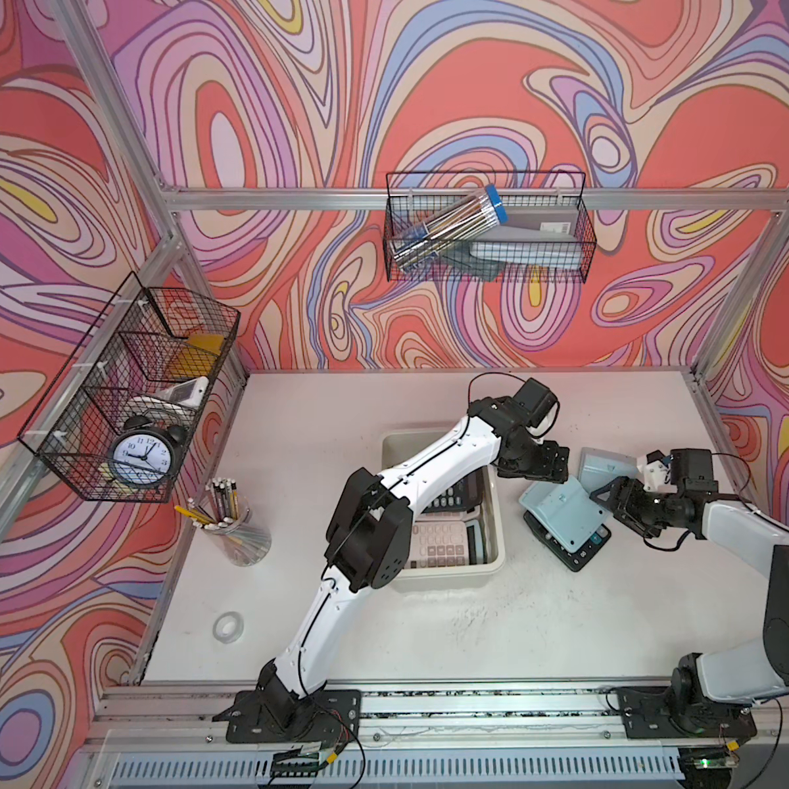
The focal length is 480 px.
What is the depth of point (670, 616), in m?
0.85
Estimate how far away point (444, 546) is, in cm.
88.4
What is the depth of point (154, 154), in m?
0.86
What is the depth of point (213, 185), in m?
0.90
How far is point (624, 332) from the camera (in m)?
1.19
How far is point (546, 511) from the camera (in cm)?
90.5
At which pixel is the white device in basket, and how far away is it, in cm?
(188, 392), 74.3 cm
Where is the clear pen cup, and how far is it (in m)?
(220, 508), 0.843 m
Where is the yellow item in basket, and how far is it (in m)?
(197, 357), 0.793 m
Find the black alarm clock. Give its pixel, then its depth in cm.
(145, 452), 68.7 cm
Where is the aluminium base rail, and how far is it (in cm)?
(585, 732), 74.0 cm
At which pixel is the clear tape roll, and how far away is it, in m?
(229, 626), 0.836 m
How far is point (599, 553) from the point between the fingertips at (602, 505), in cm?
9.1
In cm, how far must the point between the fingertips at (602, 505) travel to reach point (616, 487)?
9.2
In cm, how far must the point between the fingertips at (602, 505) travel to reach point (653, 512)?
13.3
